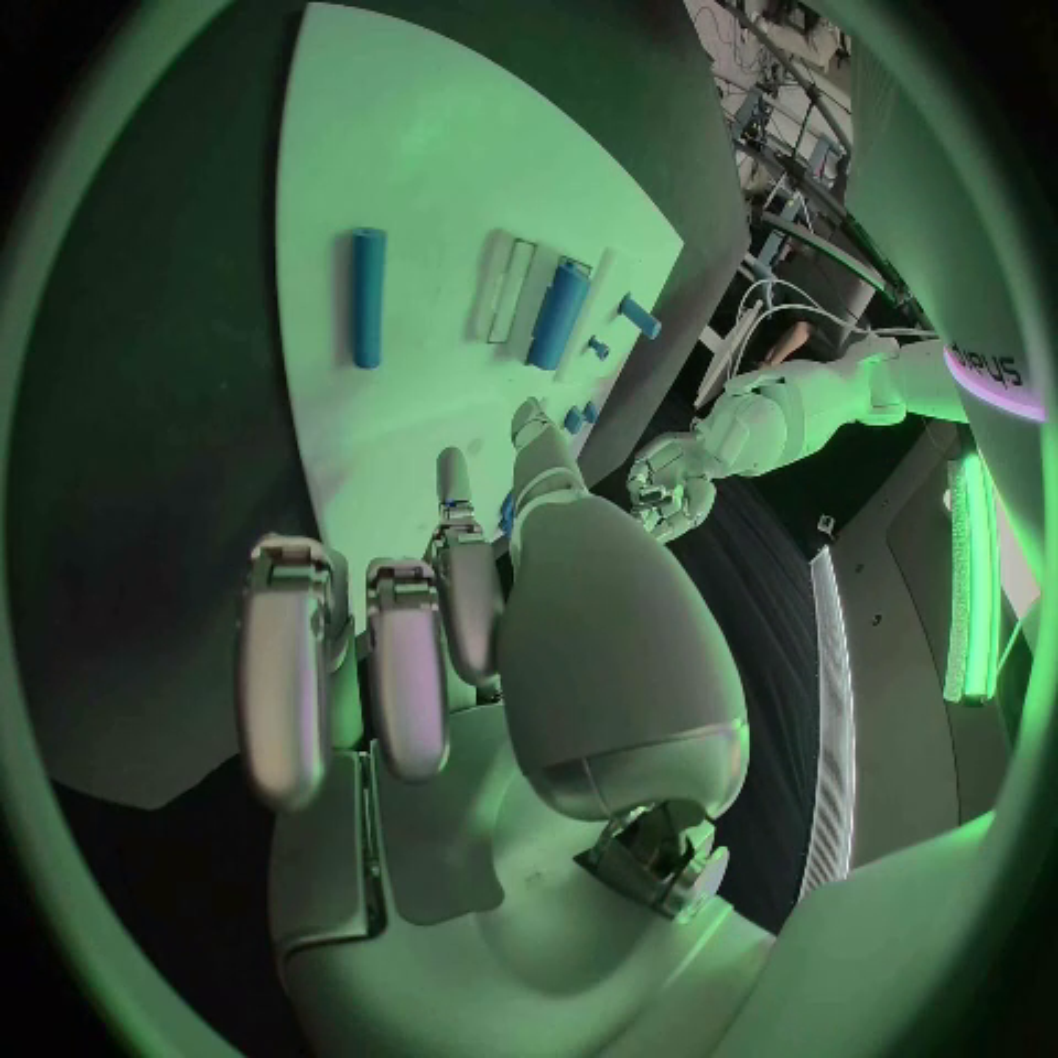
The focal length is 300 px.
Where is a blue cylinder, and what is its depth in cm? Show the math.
Position in the image: (567, 292)
Edges: (537, 367), (577, 267)
Span in the image = √((577 − 537)² + (367 − 267)²) = 108 px
Actual span ≈ 6.0 cm
Depth = focal length × actual span ÷ span in the image = 300 × 6.0 ÷ 108 = 16.7 cm
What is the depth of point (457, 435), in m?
0.225
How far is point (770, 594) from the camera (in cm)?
147.1
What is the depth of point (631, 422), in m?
0.601
